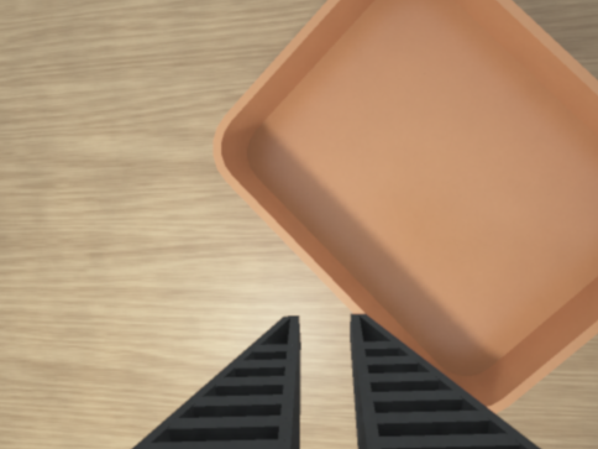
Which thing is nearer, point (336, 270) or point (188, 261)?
point (336, 270)

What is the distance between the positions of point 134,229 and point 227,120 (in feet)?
0.513

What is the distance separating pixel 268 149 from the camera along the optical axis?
42.2cm

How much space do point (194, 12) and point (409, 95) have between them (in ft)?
0.643

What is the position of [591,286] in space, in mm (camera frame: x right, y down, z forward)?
(218, 46, 368)

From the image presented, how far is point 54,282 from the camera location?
0.481 meters

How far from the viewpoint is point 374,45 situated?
1.299 feet

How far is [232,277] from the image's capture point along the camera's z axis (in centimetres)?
44.1

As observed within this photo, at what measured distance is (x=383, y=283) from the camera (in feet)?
1.342

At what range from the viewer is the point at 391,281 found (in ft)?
1.337

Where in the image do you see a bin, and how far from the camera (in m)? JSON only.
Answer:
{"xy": [459, 171], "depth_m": 0.389}

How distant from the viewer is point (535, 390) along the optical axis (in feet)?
1.285

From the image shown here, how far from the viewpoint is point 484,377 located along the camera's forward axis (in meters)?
0.385

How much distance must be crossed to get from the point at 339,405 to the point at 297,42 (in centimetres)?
29.4

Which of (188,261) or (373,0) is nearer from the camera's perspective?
(373,0)

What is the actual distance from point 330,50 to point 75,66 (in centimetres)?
23.2

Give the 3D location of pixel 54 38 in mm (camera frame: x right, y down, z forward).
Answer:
(-220, -167, 461)
